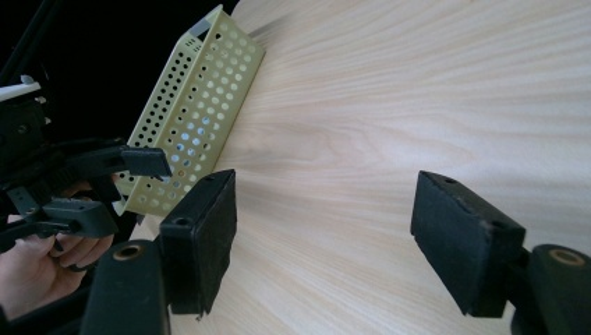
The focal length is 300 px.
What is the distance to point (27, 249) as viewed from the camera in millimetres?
221

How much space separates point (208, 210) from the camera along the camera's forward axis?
0.245 feet

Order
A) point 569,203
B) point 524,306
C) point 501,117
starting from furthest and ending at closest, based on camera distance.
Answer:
point 501,117
point 569,203
point 524,306

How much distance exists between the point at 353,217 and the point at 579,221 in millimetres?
114

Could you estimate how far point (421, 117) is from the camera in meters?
0.195

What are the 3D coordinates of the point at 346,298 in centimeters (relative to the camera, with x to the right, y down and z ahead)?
(3.1, 8.0, 18.5)

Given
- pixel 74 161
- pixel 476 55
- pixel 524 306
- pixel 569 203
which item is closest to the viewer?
pixel 524 306

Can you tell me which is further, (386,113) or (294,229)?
(294,229)

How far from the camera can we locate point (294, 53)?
36.8 cm

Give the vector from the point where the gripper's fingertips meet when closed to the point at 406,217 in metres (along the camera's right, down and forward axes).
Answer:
(0.056, 0.022, 0.064)

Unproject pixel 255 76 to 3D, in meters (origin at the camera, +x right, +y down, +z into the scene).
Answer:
(-0.056, -0.129, 0.430)

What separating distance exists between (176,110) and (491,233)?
1.209 ft

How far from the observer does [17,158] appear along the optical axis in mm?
227

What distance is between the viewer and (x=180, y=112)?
37.3 centimetres

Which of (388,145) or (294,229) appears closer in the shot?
(388,145)

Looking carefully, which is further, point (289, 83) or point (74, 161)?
point (289, 83)

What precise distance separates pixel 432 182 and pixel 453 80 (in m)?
0.129

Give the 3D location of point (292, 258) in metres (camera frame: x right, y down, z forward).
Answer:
(-0.002, 0.071, 0.234)

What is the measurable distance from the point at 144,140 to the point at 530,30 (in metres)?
0.545

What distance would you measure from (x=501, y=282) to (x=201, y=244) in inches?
2.69

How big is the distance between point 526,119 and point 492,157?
0.077ft

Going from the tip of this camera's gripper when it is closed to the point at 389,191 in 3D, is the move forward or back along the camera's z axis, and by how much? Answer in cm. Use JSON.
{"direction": "forward", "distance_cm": 7.9}

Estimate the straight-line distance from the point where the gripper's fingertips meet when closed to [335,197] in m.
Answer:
0.116

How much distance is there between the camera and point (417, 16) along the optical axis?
0.765ft

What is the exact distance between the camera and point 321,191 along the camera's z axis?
23.9 centimetres

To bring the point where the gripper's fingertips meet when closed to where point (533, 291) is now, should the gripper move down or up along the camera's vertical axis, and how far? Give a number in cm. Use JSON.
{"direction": "down", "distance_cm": 1.8}

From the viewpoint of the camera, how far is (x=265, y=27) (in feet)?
1.576
